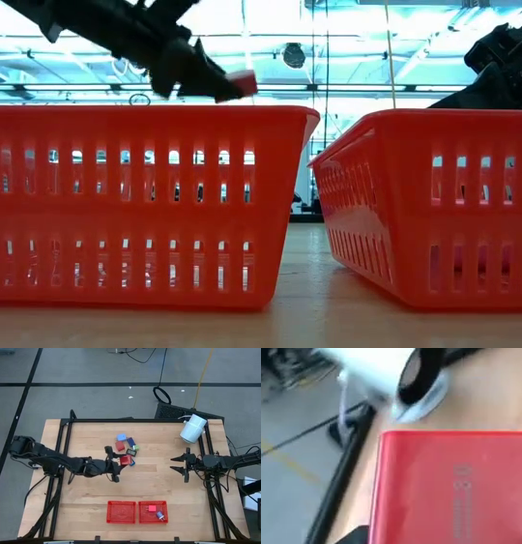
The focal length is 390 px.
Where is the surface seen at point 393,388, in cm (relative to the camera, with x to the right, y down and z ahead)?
(0.3, -7.1, 49.4)

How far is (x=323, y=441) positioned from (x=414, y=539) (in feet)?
9.978

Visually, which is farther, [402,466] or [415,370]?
[415,370]

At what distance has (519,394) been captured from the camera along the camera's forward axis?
43.7 cm

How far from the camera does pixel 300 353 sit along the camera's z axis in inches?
181.29

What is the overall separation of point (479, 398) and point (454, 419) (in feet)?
0.135

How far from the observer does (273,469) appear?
133.46 inches

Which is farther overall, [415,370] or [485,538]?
[415,370]

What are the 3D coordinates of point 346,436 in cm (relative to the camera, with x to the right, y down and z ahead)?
(-7.0, -1.4, 63.2)

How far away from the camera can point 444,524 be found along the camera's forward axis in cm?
8.9

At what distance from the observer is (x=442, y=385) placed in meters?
0.551

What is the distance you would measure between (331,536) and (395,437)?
16.42 inches

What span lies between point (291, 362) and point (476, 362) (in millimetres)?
4421

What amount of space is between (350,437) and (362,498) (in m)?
0.144

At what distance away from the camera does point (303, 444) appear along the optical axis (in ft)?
10.907

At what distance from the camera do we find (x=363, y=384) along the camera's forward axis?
21.18 inches

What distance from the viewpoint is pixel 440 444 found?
101mm

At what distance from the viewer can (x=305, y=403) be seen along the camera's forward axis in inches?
161.05

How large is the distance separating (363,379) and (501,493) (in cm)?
44.7

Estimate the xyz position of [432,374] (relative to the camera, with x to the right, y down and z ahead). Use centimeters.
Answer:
(5.9, -9.9, 54.6)
